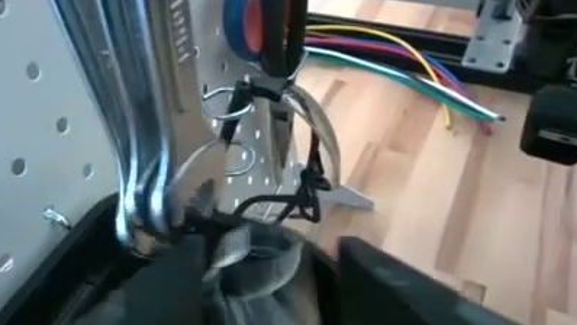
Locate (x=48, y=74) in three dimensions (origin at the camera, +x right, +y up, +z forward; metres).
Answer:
(-0.088, 0.032, 0.163)

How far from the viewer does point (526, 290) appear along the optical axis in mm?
401

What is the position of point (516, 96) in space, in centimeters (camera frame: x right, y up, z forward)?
(26.1, 7.6, 58.0)

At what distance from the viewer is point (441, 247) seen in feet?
1.420

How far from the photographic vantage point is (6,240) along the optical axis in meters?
0.155

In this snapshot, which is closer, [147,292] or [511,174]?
[147,292]

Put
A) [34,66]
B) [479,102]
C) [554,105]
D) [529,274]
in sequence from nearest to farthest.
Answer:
[34,66] → [554,105] → [529,274] → [479,102]

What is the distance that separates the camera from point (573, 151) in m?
0.325

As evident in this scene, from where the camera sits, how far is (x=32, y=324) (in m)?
0.160

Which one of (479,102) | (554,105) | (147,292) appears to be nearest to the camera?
(147,292)

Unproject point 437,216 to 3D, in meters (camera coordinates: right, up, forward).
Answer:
(0.136, -0.051, 0.457)

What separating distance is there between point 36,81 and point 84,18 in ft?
0.259

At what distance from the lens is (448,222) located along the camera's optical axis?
0.453 meters

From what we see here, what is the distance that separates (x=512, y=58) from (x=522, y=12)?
0.209 feet

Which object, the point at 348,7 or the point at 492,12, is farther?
the point at 348,7

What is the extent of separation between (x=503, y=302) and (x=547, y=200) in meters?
0.127

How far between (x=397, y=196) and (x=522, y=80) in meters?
0.229

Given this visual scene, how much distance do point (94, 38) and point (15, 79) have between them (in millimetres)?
73

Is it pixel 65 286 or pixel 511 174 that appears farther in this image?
pixel 511 174

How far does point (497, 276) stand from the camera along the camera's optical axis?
1.350ft

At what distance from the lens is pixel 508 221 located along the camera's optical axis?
45.3cm

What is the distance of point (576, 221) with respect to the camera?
0.450 m

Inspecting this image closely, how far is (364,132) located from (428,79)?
0.410 feet
